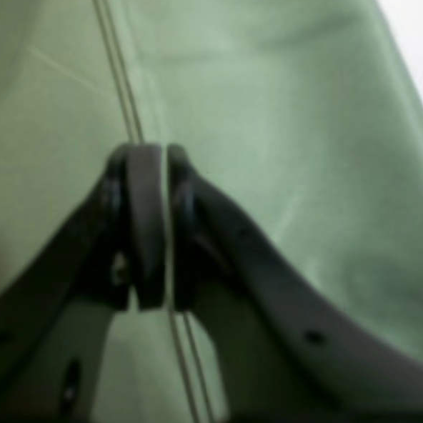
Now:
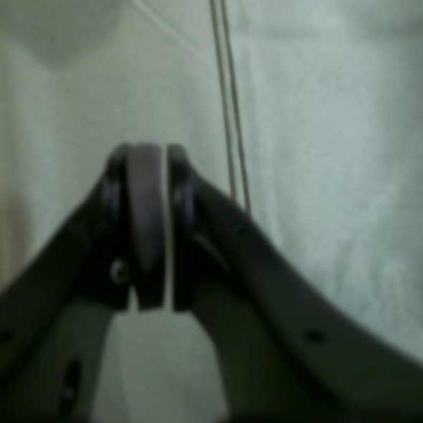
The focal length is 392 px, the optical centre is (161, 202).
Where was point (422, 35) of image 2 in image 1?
[308, 42]
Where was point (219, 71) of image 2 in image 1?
[121, 105]
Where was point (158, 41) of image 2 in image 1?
[59, 86]
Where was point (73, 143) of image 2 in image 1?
out of view
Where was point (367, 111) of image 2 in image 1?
[266, 121]
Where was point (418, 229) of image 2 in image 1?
[329, 222]
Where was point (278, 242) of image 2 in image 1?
hidden
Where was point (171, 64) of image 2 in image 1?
[74, 106]
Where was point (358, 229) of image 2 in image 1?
[273, 231]
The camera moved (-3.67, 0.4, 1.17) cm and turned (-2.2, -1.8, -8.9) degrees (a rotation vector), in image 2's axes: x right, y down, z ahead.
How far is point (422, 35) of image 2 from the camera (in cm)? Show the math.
Same point in image 1: (308, 42)
Lens distortion: small
With the camera's turn undone = (308, 42) rotated by (2.2, 1.8, 8.9) degrees = (350, 48)
Shift in x = 350 - 422 = -72 px
Pixels from centre = 350 - 161 = 189 px
Depth = (focal length × move right - pixels from centre × move ahead) / shift = (392 × (-3.67) - 189 × 1.17) / (-72) = (-1438.64 - 221.13) / (-72) = -1659.77 / (-72) = 23.1 cm
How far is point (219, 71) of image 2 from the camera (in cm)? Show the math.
Same point in image 1: (121, 105)
Lens distortion: small
With the camera's turn undone = (121, 105) rotated by (2.2, 1.8, 8.9) degrees = (150, 85)
Shift in x = 150 - 219 = -69 px
Pixels from centre = 150 - 161 = -11 px
Depth = (focal length × move right - pixels from centre × move ahead) / shift = (392 × (-3.67) - (-11) × 1.17) / (-69) = (-1438.64 - (-12.87)) / (-69) = -1425.77 / (-69) = 20.7 cm
